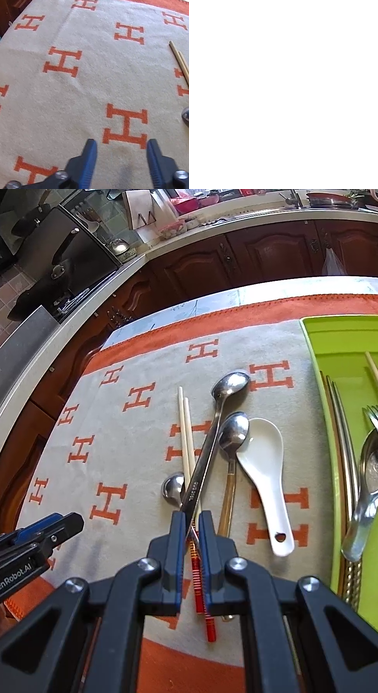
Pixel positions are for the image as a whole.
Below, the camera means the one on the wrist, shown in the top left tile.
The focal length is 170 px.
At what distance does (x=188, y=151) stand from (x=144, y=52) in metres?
0.146

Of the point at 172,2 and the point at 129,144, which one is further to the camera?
the point at 172,2

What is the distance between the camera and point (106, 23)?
25.7 cm

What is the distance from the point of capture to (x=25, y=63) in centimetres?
21.5

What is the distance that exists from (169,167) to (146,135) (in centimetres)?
8.7

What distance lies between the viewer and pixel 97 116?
0.585 ft

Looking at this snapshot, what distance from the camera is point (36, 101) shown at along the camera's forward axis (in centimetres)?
18.8

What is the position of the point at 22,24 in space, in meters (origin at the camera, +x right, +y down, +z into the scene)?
(-0.131, -0.122, 0.259)

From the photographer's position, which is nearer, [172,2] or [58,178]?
[58,178]

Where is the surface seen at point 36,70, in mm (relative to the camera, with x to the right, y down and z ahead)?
(-76, -32, 209)

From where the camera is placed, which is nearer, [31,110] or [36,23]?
[31,110]

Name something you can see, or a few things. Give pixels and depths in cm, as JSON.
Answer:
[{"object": "cloth", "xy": [72, 90], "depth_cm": 19.4}]

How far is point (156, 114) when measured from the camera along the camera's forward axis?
0.179 meters

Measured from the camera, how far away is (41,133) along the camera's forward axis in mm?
169

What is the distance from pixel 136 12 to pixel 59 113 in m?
0.227

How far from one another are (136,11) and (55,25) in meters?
0.147

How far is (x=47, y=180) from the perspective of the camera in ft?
0.255

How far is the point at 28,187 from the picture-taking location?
0.238 feet
